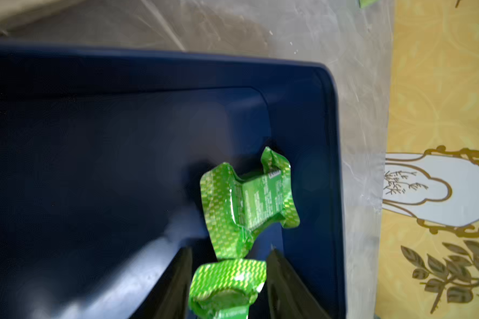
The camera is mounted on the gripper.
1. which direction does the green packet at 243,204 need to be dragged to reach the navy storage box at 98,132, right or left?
left
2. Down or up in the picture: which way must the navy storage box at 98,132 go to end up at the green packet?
down
